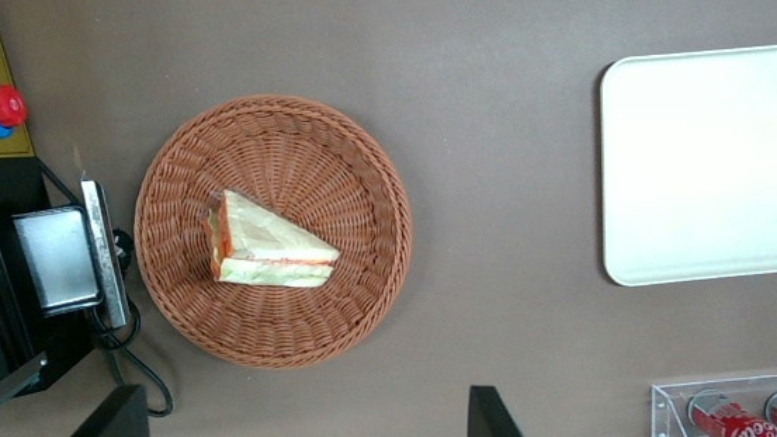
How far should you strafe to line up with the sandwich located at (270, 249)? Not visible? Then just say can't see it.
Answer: Left by 65 millimeters.
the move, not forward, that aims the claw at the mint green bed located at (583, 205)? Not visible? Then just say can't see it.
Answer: can't see it
